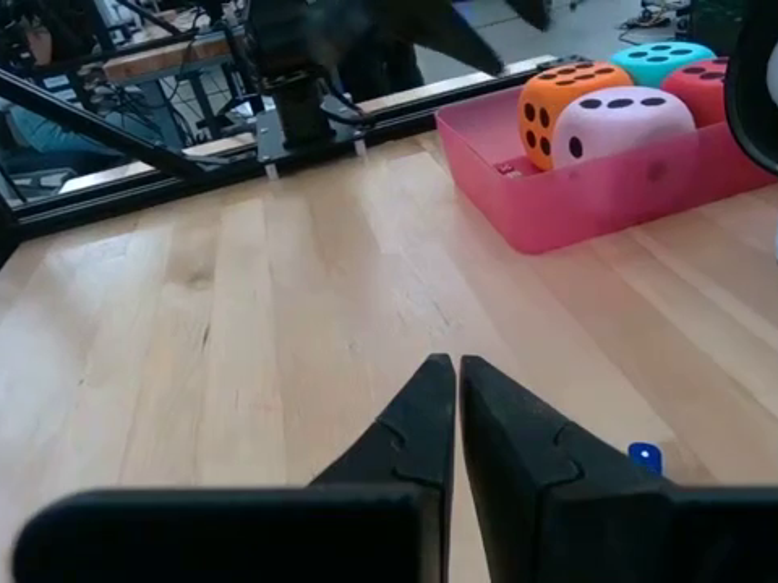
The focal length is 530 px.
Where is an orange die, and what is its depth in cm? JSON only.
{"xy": [563, 83], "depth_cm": 45.0}
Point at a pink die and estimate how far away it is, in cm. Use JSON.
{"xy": [616, 119], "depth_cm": 36.8}
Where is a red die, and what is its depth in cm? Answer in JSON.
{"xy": [692, 81], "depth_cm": 39.7}
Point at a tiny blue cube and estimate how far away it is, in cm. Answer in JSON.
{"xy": [649, 62], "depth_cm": 44.5}
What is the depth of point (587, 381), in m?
0.29
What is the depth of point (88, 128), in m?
0.55
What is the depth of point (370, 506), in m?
0.03
